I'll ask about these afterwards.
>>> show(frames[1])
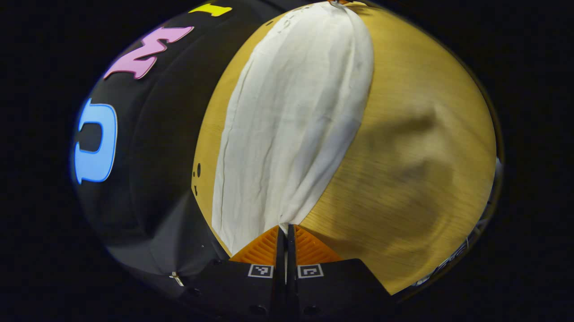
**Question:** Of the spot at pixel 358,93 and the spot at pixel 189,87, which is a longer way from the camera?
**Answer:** the spot at pixel 189,87

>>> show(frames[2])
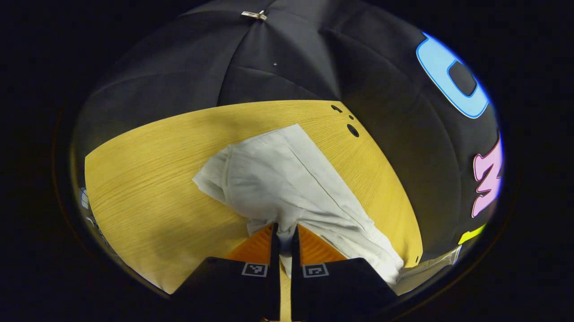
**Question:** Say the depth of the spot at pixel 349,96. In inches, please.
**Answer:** approx. 17.5 in

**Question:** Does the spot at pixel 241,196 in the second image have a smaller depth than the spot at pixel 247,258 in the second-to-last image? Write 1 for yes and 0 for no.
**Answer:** 0

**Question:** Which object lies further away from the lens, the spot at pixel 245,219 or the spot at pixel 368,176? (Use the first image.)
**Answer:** the spot at pixel 245,219

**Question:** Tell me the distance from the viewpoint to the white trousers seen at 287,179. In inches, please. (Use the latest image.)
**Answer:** approx. 7.9 in

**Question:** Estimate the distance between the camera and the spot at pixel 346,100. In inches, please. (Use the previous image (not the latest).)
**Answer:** approx. 4.1 in

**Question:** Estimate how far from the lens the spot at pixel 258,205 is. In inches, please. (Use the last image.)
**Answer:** approx. 6.5 in

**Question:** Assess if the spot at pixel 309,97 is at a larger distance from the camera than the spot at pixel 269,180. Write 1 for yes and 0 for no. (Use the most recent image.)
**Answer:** 1

